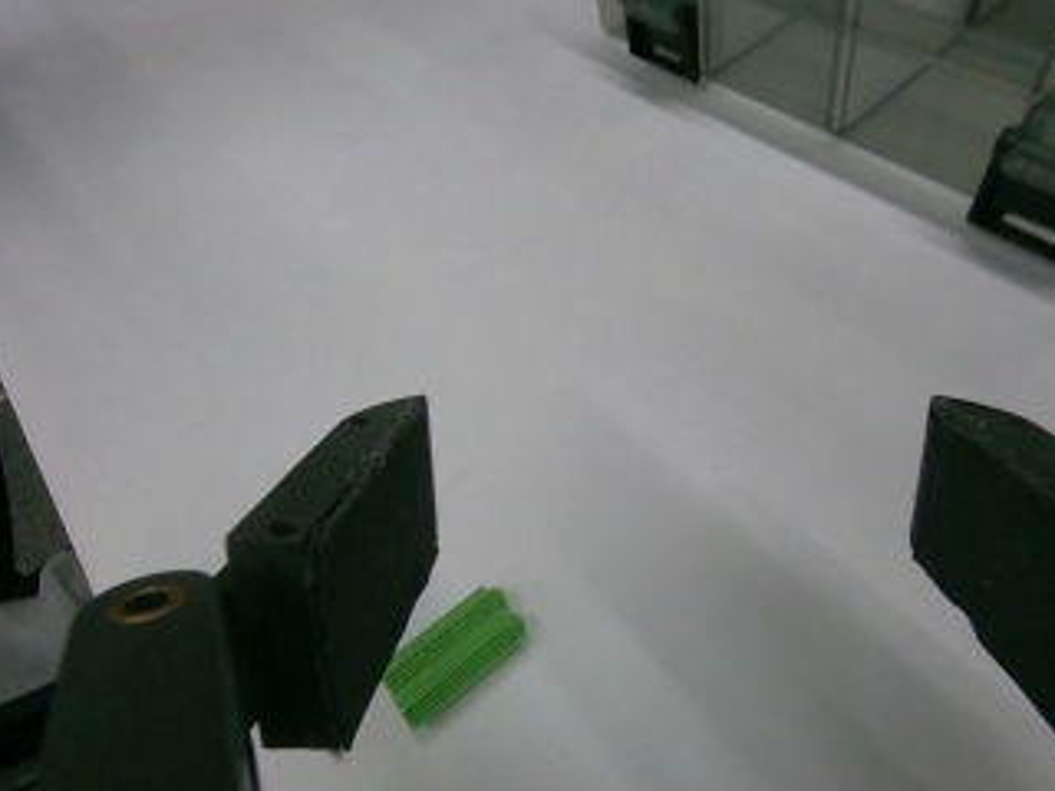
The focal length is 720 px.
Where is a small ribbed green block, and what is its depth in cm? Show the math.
Position in the image: (459, 654)
Endpoints: (396, 702), (510, 607)
Size in pixels = √((510 - 396)² + (702 - 607)²) = 148 px
Actual size ≈ 2.5 cm
Distance from the camera = focal length · actual size / size in pixels = 720 · 2.5 / 148 = 12.2 cm
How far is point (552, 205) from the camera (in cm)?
19.7
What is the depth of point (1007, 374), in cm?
14.8
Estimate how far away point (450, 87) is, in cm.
23.9
